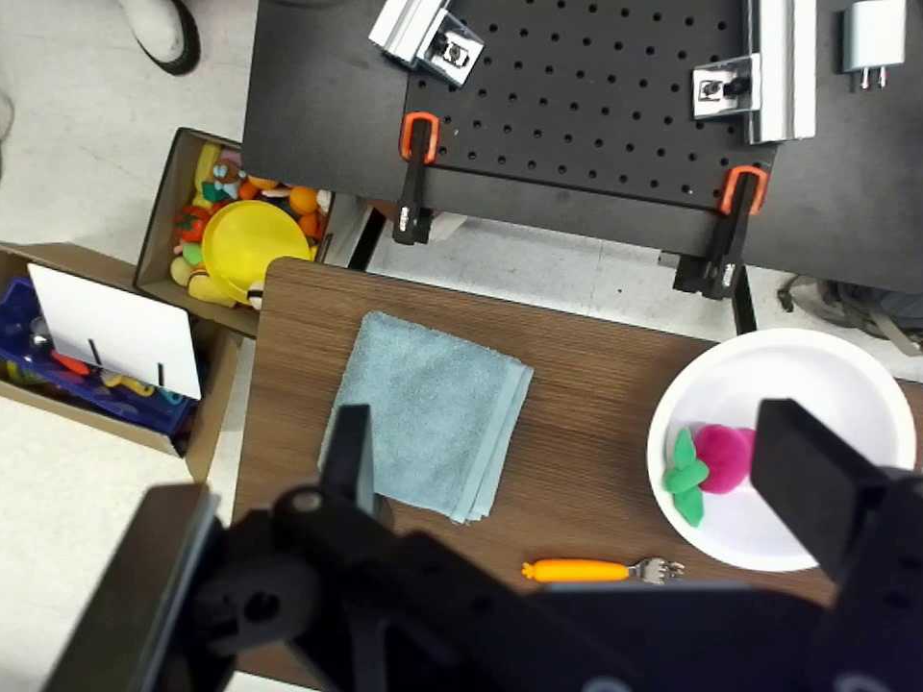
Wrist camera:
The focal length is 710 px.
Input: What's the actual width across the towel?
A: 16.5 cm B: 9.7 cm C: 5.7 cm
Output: A
